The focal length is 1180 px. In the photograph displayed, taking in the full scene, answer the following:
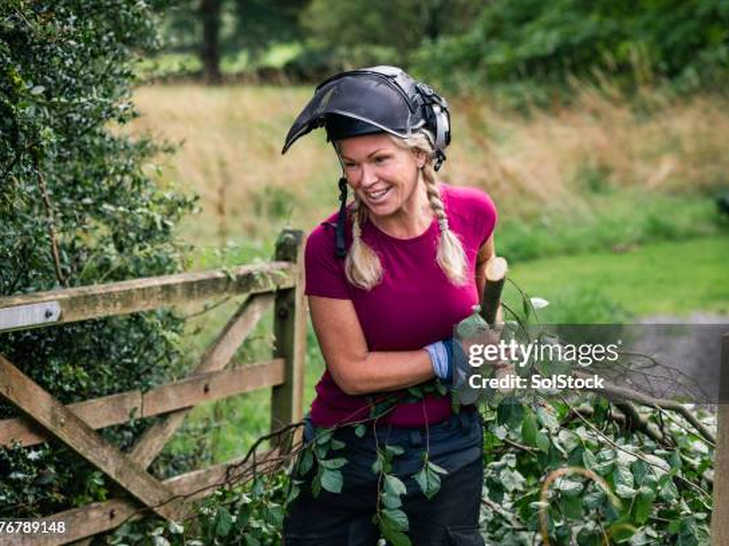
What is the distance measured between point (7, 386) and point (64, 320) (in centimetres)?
30

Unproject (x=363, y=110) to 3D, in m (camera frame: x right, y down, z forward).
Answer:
(0.00, -0.44, 3.19)

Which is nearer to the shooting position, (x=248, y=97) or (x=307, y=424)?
(x=307, y=424)

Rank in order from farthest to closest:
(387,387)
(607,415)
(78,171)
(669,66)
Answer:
(669,66) → (78,171) → (607,415) → (387,387)

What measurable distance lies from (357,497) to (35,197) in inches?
83.1

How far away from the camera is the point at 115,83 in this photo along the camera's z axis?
5.15 meters

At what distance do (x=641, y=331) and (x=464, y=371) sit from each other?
203 cm

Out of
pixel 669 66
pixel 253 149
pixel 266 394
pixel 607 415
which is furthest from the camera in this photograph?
pixel 669 66

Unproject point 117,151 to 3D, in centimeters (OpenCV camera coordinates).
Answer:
(-110, -54, 530)

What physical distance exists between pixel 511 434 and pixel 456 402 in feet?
2.90

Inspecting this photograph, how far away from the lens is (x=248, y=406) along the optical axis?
7334 millimetres

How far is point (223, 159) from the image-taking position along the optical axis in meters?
12.5

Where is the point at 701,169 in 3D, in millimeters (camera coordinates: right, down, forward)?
(4618, -1423, 16162)

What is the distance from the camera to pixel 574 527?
4.06 m

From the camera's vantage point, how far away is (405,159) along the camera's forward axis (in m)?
3.29

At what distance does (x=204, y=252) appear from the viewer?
528cm

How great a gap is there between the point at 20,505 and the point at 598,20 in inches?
800

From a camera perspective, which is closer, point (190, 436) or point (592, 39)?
point (190, 436)

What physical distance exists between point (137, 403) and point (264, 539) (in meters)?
0.79

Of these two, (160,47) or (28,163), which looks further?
(160,47)

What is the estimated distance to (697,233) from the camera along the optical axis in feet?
45.7

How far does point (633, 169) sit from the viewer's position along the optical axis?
15.9 m

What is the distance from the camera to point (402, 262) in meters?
3.35
